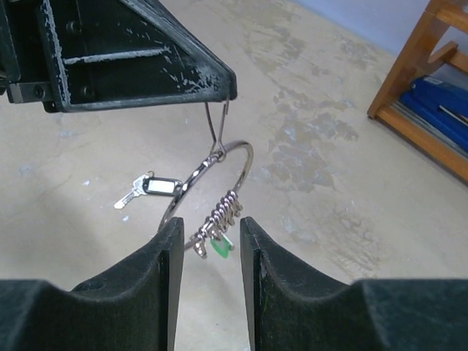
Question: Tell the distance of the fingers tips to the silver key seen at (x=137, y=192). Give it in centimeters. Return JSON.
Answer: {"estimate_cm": 25.5}

